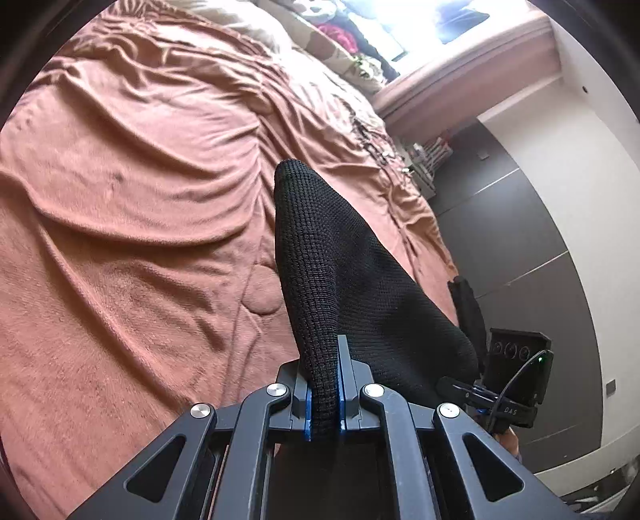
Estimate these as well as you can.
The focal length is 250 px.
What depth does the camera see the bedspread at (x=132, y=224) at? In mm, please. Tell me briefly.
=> It's roughly 154 mm from the lens.
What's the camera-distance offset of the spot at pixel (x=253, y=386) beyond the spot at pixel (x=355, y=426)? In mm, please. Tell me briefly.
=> Roughly 118 mm farther from the camera.
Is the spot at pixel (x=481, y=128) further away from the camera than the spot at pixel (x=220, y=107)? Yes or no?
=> yes
